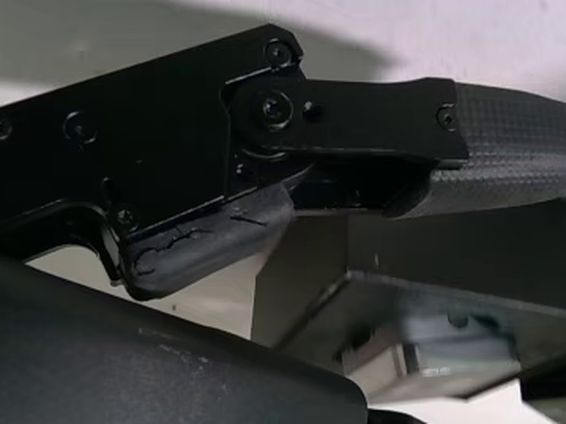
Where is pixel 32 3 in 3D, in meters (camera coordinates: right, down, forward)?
(-0.050, -0.042, 0.127)

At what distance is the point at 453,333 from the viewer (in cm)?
16.4

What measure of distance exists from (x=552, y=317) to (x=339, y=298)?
2.18 inches

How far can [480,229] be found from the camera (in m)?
0.156

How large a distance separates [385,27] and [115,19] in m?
0.055

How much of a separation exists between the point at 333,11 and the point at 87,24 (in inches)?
2.00

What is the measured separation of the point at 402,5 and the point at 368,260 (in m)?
0.055

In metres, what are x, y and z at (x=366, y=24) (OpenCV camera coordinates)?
(0.017, -0.038, 0.125)

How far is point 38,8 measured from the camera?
0.422 feet

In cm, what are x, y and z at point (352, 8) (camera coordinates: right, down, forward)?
(1.4, -4.0, 12.2)

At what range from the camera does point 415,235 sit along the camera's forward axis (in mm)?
148

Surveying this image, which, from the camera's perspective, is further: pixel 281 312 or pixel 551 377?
pixel 551 377

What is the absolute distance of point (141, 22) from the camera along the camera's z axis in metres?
0.130

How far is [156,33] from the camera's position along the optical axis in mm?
132

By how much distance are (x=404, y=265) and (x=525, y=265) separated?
0.036 metres

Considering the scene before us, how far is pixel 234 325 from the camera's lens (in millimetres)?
286

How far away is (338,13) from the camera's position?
0.404 ft

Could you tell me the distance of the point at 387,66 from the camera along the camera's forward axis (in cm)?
13.5

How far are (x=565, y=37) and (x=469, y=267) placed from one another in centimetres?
5.7
